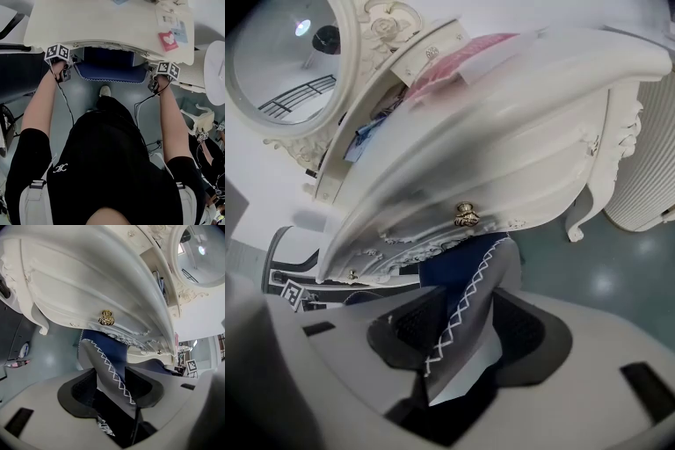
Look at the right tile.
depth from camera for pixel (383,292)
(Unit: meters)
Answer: roughly 0.763 m
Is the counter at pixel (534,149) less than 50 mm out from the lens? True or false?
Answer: false
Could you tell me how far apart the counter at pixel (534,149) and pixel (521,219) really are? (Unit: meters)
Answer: roughly 0.134 m
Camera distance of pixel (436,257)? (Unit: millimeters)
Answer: roughly 340 mm
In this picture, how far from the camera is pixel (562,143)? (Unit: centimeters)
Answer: roughly 7.2 cm
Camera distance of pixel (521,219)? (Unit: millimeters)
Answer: roughly 192 mm
